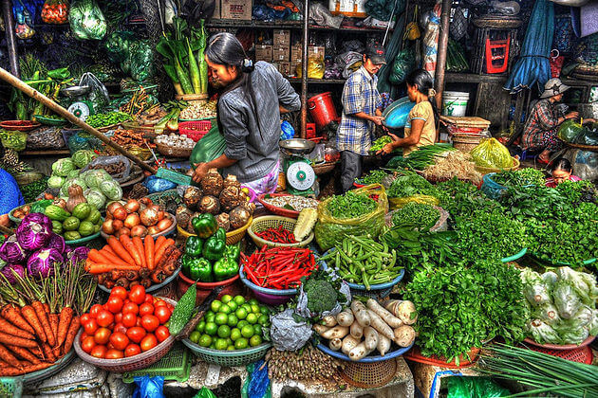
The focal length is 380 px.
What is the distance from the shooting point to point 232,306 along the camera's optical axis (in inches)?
96.5

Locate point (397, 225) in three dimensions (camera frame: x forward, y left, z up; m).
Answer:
(3.02, -0.79, -0.21)

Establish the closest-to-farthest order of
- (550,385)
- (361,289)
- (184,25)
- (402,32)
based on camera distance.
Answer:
(550,385)
(361,289)
(184,25)
(402,32)

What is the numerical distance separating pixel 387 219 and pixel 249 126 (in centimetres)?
148

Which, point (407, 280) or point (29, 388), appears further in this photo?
point (407, 280)

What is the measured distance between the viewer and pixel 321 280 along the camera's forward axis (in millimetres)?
2443

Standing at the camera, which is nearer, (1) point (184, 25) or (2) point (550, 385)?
(2) point (550, 385)

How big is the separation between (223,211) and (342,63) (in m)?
4.77

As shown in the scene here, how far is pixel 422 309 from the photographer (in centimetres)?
242

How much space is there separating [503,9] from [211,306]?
7075mm

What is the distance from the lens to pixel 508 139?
23.1ft

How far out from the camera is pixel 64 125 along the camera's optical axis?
5.77m

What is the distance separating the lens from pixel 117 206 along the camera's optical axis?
310 cm

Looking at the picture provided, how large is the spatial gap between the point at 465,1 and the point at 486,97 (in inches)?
69.1

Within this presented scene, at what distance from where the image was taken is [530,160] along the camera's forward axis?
7117 mm

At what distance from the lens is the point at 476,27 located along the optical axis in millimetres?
6809

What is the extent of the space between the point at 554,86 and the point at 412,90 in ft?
9.97

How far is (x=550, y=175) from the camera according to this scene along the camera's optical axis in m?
6.46

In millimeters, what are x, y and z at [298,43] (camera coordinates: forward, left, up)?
(6730, 8, 2789)

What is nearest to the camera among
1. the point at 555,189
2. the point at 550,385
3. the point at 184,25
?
the point at 550,385

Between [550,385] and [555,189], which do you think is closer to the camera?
[550,385]

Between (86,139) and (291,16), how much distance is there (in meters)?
3.95

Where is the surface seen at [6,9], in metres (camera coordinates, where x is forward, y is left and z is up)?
(5.69, 4.42, 2.87)
